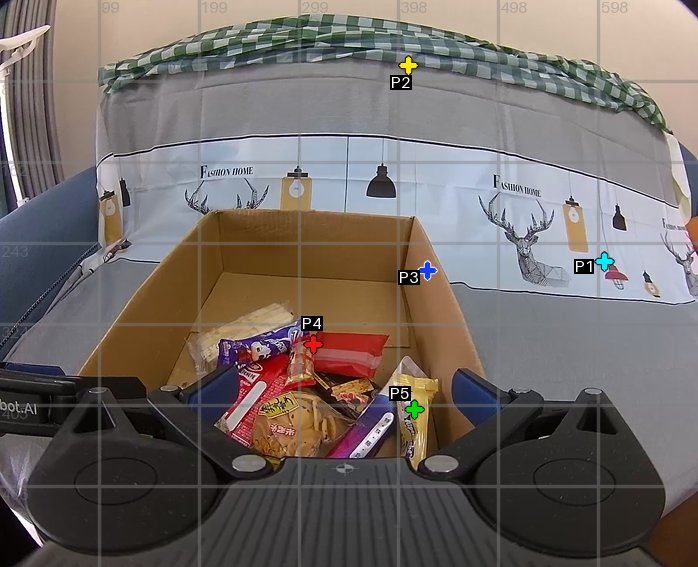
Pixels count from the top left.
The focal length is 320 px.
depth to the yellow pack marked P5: 9 inches
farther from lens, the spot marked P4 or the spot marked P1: the spot marked P1
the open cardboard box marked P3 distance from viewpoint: 13 inches
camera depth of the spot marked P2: 21 inches
